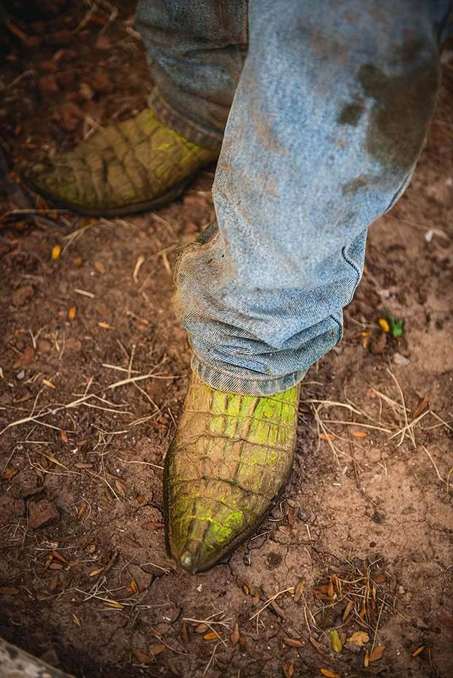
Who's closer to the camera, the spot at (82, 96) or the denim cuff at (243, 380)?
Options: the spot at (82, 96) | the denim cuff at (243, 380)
the denim cuff at (243, 380)
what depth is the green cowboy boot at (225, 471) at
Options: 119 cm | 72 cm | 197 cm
72 cm
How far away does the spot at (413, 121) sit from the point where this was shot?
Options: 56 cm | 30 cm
56 cm
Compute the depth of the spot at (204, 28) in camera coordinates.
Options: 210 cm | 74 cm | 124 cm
74 cm
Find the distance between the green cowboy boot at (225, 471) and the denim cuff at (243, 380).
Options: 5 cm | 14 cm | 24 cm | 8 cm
8 cm
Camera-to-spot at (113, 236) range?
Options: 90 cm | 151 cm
90 cm
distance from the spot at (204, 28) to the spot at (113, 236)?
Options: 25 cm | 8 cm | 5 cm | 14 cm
25 cm
